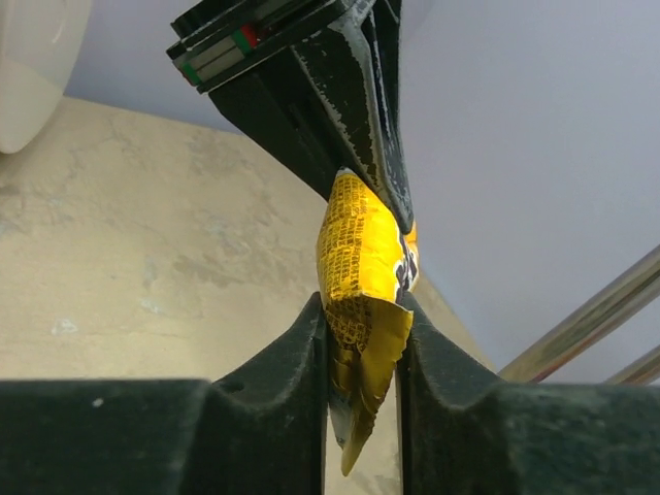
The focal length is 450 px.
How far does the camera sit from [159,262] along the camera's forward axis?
456 mm

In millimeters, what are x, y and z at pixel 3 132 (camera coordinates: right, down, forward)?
(-269, -95, 393)

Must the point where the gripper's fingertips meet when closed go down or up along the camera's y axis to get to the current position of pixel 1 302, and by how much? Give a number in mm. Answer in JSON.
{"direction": "down", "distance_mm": 23}

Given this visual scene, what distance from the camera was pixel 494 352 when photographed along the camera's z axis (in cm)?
67.3

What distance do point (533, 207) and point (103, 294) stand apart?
0.561 meters

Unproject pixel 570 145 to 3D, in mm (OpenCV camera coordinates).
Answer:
(340, -144, 605)

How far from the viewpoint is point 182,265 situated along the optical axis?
0.468 metres

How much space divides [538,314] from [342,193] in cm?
58.2

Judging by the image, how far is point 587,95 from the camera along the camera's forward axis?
0.590 meters

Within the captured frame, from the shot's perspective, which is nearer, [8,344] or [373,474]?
[8,344]

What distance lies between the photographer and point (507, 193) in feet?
2.199

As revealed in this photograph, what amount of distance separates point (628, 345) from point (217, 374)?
51.1cm

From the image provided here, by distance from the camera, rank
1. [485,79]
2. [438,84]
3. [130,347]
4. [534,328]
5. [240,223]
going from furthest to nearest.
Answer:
1. [438,84]
2. [485,79]
3. [534,328]
4. [240,223]
5. [130,347]

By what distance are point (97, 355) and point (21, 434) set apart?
1.197 feet

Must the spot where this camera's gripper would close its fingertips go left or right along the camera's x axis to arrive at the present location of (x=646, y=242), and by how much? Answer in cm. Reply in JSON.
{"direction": "right", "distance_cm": 39.3}

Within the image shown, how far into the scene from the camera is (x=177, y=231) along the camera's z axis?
1.645ft

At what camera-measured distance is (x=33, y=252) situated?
0.393 m

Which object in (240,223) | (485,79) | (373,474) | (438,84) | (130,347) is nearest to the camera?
(130,347)

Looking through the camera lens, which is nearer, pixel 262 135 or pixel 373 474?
pixel 262 135

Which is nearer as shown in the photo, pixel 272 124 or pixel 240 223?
pixel 272 124

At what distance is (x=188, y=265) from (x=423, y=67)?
21.81 inches

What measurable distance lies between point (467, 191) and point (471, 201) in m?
0.019

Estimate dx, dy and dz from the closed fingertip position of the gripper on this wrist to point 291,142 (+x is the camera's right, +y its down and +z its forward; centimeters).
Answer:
(-2.4, -5.3, 0.6)

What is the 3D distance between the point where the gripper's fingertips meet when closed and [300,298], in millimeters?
383

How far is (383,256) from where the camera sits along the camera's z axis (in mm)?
124

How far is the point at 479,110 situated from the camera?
0.708 m

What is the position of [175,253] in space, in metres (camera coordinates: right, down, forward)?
(-0.158, 0.006, 0.477)
